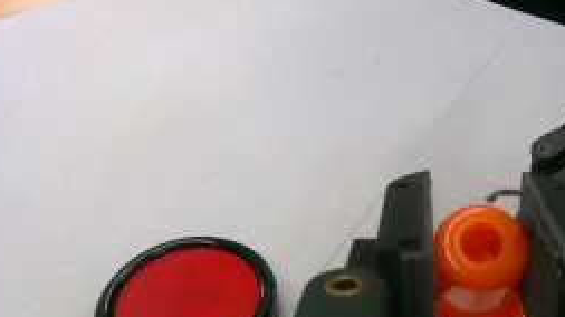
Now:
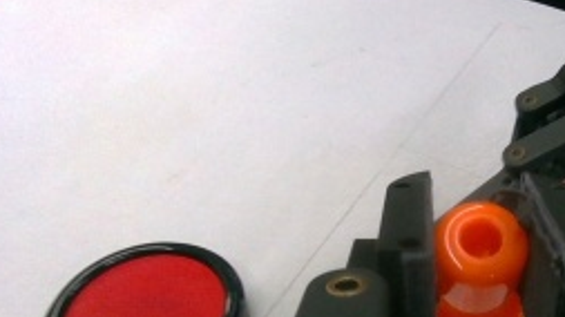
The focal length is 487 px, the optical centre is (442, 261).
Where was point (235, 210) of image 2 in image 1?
[264, 209]
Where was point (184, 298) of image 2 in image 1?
[222, 287]
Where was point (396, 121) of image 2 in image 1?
[411, 129]
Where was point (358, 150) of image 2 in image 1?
[376, 156]
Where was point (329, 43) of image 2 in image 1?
[347, 55]
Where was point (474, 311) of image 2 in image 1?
moved
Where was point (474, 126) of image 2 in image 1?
[484, 135]
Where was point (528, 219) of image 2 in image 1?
on the gripper
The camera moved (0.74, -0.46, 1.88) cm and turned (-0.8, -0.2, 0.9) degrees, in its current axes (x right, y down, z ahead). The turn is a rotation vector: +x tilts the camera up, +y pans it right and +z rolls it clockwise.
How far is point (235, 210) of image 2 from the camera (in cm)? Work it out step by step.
In image 1: (264, 209)
Lens distortion: small
With the camera's turn undone = (264, 209) rotated by (0.8, 0.2, -0.9) degrees = (265, 205)
Shift in x = 265 - 235 = 30 px
Pixels from centre = 265 - 442 = -177 px
Depth = (focal length * move right - pixels from centre * move ahead) / shift = (487 * 0.74 - (-177) * 1.88) / 30 = (360.38 - (-332.76)) / 30 = 693.14 / 30 = 23.1 cm
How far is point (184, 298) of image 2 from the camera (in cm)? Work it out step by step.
In image 1: (222, 287)
Lens distortion: small
With the camera's turn undone = (222, 287) rotated by (0.8, 0.2, -0.9) degrees = (225, 284)
Shift in x = 225 - 184 = 41 px
Pixels from centre = 225 - 442 = -217 px
Depth = (focal length * move right - pixels from centre * move ahead) / shift = (487 * 0.74 - (-217) * 1.88) / 41 = (360.38 - (-407.96)) / 41 = 768.34 / 41 = 18.7 cm
